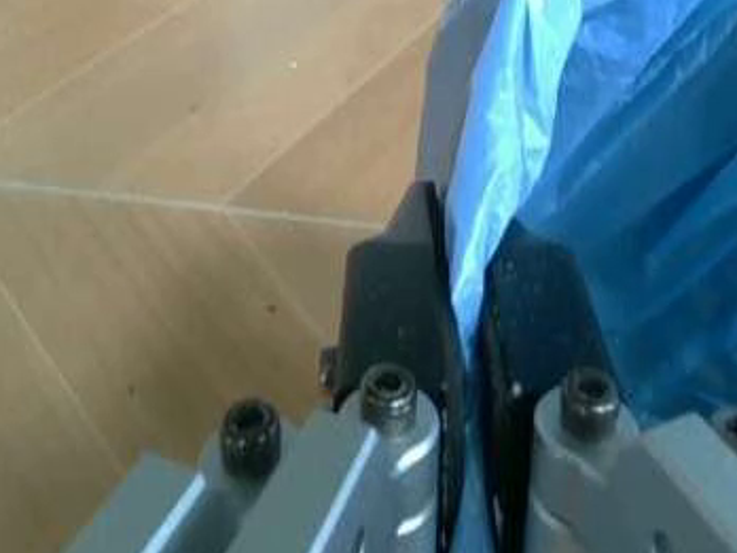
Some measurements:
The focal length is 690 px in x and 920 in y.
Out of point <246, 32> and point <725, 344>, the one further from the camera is point <246, 32>.
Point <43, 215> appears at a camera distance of 501 mm.
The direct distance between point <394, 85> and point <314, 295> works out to 180 mm.
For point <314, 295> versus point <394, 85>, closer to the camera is point <314, 295>.
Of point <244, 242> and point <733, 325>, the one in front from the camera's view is point <733, 325>.
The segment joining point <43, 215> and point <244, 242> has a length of 143 mm.
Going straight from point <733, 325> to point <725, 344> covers 5 mm.
